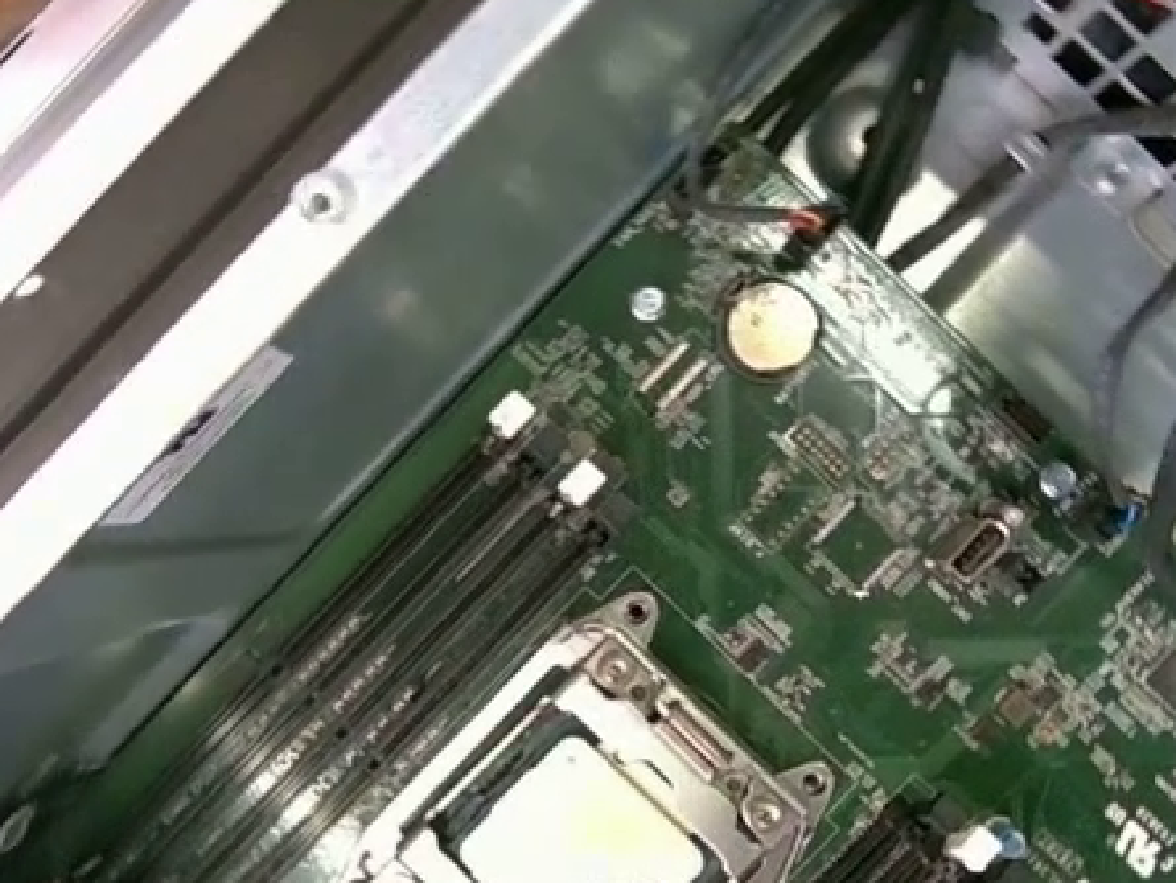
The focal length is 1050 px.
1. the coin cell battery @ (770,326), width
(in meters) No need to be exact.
Something like 0.02 meters.
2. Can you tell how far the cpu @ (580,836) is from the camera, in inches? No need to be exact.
The cpu @ (580,836) sits about 9 inches away.
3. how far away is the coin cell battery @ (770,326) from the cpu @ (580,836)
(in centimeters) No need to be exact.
Just about 12 centimeters.
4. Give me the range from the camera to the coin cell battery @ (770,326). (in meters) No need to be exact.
It's 0.23 meters away.
